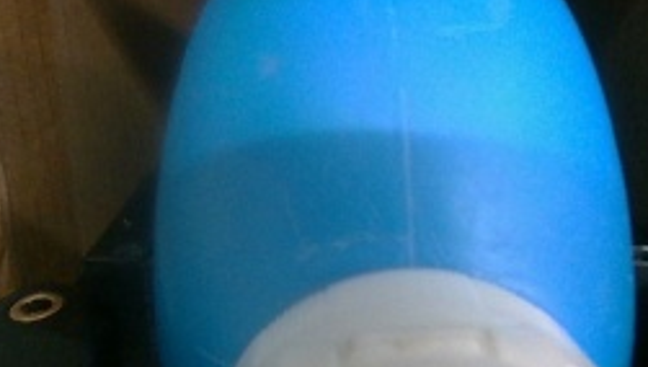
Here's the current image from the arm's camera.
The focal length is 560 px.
(1) How far is point [607, 241] from where the picture was taken? Round it. Write numbers in words.
Solution: three inches
(2) Could you estimate how far point [602, 210] is from the camera? Round it. Write numbers in words.
Solution: three inches
(3) Estimate depth: point [331, 37]. Round it. Write numbers in words.
Solution: three inches
